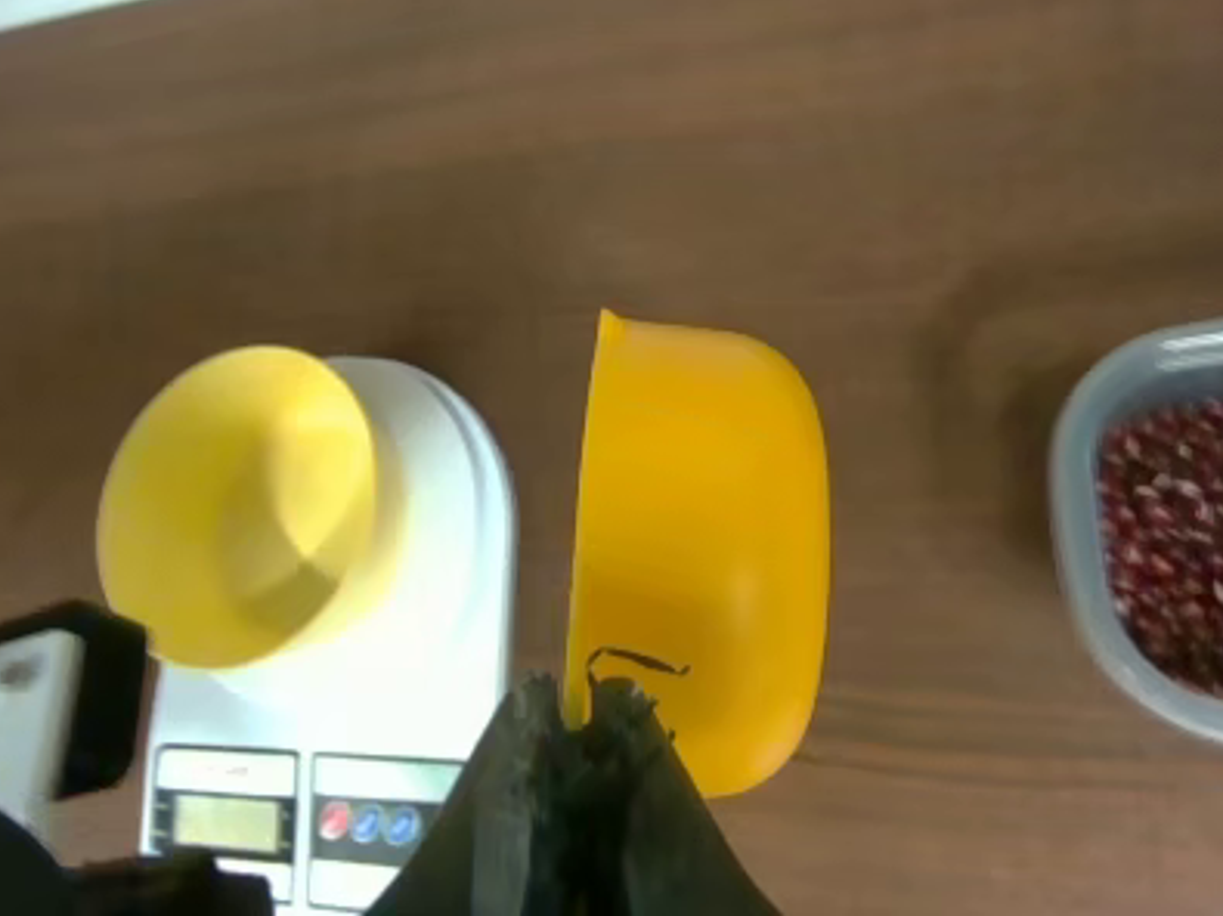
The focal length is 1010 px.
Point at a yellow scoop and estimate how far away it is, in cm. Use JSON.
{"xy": [701, 527], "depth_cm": 11.0}
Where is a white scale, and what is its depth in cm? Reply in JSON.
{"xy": [308, 744], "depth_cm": 38.8}
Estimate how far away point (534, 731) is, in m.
0.08
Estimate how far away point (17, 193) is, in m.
0.59
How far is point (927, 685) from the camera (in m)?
0.35
